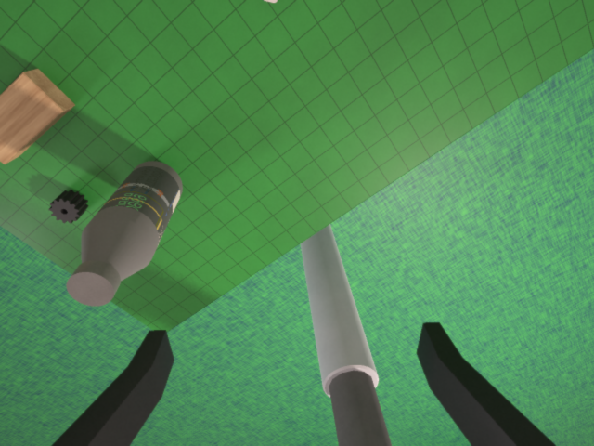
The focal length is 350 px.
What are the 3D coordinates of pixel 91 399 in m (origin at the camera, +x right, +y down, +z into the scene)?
(-1.036, 0.886, 1.785)

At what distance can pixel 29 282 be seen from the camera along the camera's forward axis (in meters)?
1.40

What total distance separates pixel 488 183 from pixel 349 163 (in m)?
1.16

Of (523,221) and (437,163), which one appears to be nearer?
(437,163)

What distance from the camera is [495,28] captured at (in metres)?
0.34

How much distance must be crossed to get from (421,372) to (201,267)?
1.80 m

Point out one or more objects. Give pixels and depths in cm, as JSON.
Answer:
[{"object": "gear", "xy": [69, 206], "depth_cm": 36.8}, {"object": "bottle", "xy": [124, 232], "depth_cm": 26.8}, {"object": "block", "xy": [29, 112], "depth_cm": 31.8}]

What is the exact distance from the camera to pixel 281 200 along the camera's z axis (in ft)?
1.34

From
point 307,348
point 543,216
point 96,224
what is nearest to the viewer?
point 96,224

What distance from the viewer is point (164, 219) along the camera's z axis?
321 mm

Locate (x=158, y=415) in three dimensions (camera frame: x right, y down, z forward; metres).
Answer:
(-0.743, 1.031, 1.898)

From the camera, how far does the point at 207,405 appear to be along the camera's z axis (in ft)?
6.19

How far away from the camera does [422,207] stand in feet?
4.50

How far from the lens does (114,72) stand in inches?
12.96

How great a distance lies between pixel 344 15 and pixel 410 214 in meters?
1.14

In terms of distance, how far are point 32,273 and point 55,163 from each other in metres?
1.30

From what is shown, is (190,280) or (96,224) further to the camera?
(190,280)

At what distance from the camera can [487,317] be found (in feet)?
5.62
